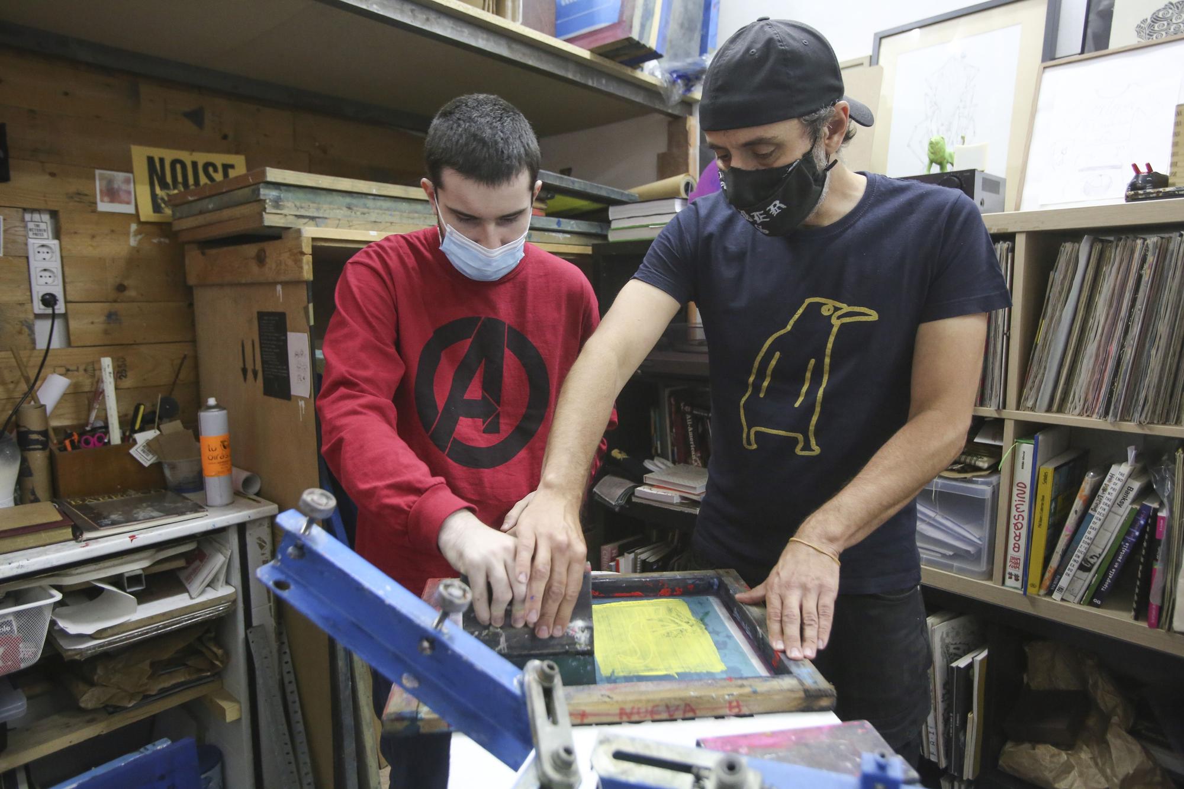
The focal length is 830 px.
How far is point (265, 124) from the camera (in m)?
2.076
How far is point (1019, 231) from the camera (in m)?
1.620
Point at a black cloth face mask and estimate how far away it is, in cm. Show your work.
Location: (775, 193)
Opposite edges: (728, 200), (824, 185)
Size in pixels = sqrt((824 - 728)^2 + (200 - 185)^2) = 97 px
Real size: about 13.6 cm
Depth = focal length * real size / size in pixels = 830 * 13.6 / 97 = 116.4 cm
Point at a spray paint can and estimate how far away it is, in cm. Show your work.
Location: (215, 454)
Opposite edges: (211, 397), (220, 506)
Size in pixels = sqrt((220 - 211)^2 + (506 - 397)^2) = 109 px
Real size: about 23.6 cm
Depth = focal length * real size / size in pixels = 830 * 23.6 / 109 = 179.7 cm
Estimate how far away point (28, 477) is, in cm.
173.4
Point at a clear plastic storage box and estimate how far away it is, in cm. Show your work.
Location: (958, 525)
Opposite edges: (954, 571), (961, 480)
Size in pixels = sqrt((961 - 954)^2 + (571 - 480)^2) = 91 px
Real size: about 19.4 cm
Depth = focal length * real size / size in pixels = 830 * 19.4 / 91 = 176.9 cm
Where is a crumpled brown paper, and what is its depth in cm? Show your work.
Location: (145, 668)
Opposite edges: (70, 691), (219, 646)
Size in pixels = sqrt((219 - 70)^2 + (691 - 646)^2) = 156 px
Real size: about 31.8 cm
Depth = focal length * real size / size in pixels = 830 * 31.8 / 156 = 169.2 cm
